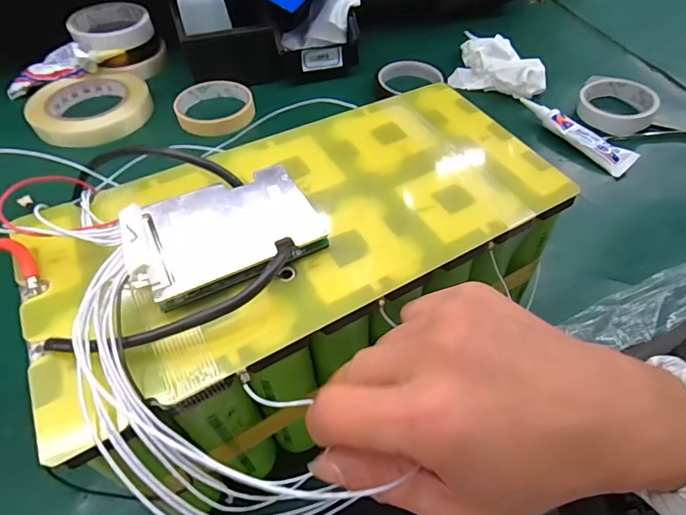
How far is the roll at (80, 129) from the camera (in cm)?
52.0
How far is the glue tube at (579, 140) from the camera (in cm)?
51.9
